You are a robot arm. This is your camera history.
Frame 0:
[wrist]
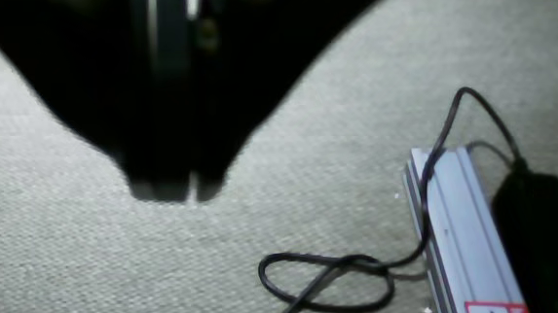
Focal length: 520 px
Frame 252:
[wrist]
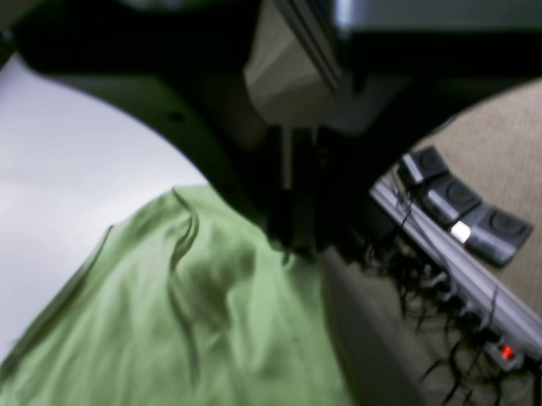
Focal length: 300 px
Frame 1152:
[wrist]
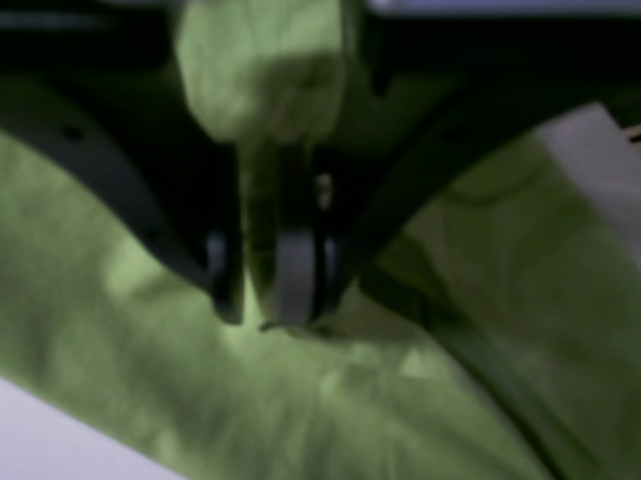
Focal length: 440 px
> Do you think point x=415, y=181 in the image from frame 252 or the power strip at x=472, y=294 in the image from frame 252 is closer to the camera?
power strip at x=472, y=294 in the image from frame 252
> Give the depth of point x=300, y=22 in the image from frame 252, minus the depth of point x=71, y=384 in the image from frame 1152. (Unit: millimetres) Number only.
475
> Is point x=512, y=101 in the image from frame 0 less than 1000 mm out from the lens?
yes
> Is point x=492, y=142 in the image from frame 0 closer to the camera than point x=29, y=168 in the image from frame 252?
no
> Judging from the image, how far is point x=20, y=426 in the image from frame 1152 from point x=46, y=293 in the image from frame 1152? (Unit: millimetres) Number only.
43
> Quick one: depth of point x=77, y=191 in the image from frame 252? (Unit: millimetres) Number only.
316
